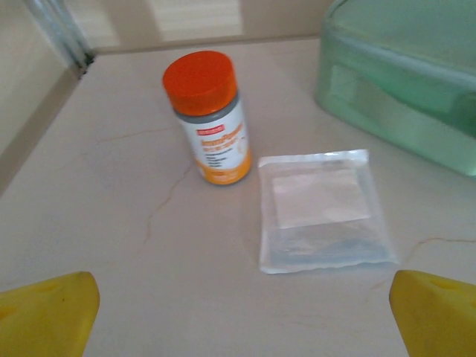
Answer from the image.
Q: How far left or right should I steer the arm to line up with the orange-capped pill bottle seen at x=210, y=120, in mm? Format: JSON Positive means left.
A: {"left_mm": 22}
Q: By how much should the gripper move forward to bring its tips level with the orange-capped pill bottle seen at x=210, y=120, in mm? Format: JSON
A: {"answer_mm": 133}
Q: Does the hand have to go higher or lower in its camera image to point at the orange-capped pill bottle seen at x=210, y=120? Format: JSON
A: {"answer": "up"}
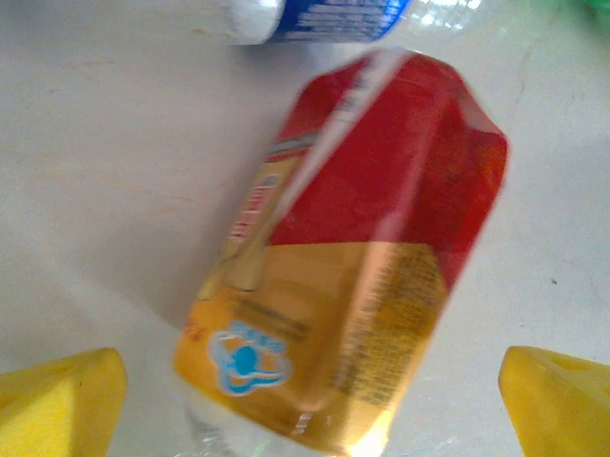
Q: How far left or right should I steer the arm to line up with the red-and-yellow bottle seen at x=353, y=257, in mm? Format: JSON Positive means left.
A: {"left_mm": -8}
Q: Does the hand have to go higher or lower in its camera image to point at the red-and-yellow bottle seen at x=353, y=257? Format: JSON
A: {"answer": "up"}
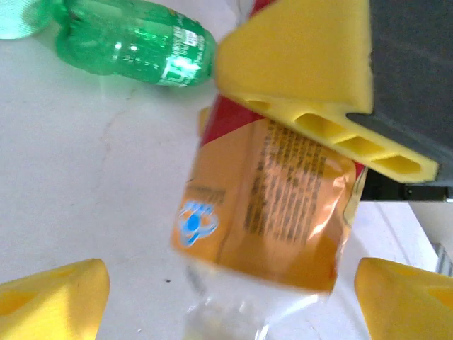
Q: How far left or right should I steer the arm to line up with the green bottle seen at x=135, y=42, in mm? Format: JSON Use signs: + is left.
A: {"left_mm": 66}
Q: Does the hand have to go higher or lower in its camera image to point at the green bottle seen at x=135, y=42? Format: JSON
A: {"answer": "up"}
